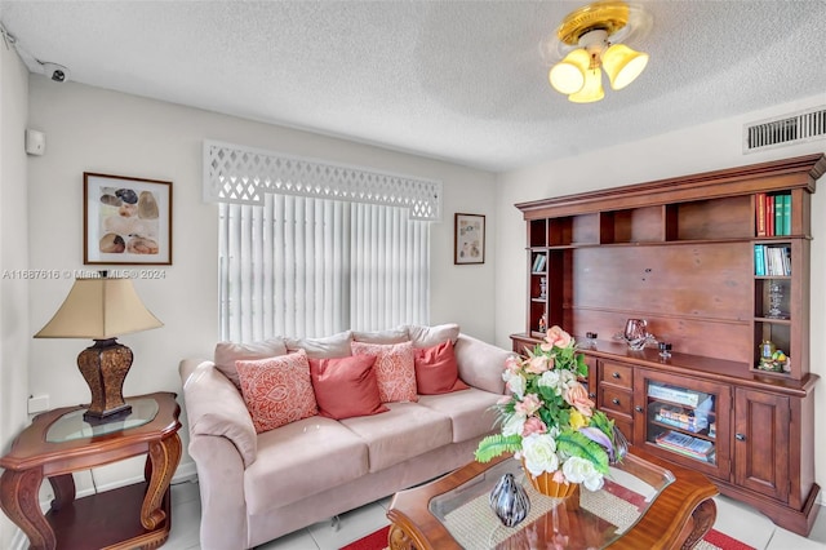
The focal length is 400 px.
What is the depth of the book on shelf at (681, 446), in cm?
260.5
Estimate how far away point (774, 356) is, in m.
2.42
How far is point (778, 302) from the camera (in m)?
2.46
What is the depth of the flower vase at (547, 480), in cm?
159.3
